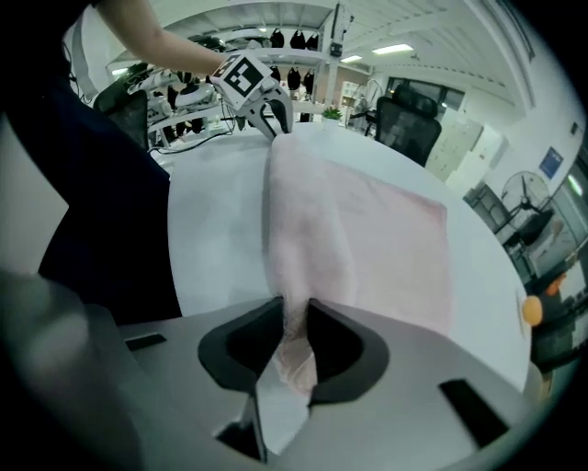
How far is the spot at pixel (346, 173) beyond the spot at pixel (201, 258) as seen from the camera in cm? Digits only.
11.2

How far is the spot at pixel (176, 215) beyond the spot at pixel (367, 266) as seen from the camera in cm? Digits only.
2.7

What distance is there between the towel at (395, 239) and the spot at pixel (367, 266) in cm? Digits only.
6.1

